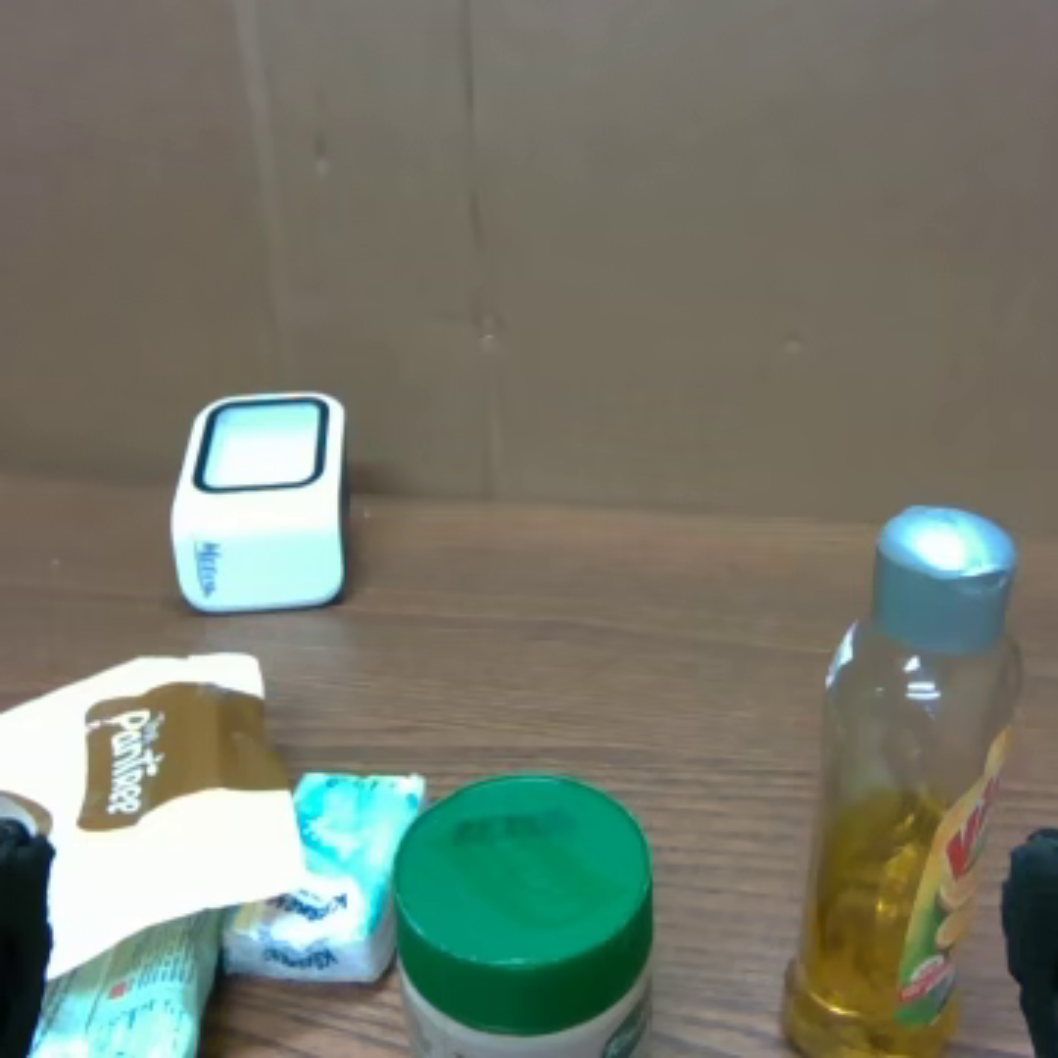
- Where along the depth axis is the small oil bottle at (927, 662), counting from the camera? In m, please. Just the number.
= 0.221
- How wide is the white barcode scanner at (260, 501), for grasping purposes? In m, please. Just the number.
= 0.091
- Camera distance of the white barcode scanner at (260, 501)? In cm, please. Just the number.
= 51.0
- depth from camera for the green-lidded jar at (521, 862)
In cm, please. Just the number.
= 23.3
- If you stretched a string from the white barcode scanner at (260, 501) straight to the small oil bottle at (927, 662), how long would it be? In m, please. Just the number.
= 0.380
